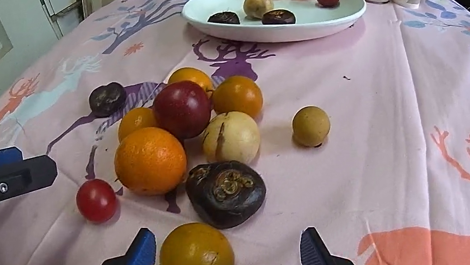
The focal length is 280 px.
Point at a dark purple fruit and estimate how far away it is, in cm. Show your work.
Position in the image: (226, 193)
Opposite edges: (193, 207), (258, 174)
Span in the image = sqrt((258 - 193)**2 + (207 - 174)**2) = 73 px
Physical span ~ 4.3 cm
Depth = focal length * physical span / span in the image = 280 * 4.3 / 73 = 16.5 cm
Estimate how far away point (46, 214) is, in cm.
19.1
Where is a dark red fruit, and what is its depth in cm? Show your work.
Position in the image: (181, 107)
Opposite edges: (159, 93), (207, 124)
Span in the image = sqrt((207 - 159)**2 + (124 - 93)**2) = 57 px
Physical span ~ 3.8 cm
Depth = focal length * physical span / span in the image = 280 * 3.8 / 57 = 18.7 cm
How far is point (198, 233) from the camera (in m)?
0.129
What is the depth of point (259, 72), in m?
0.263
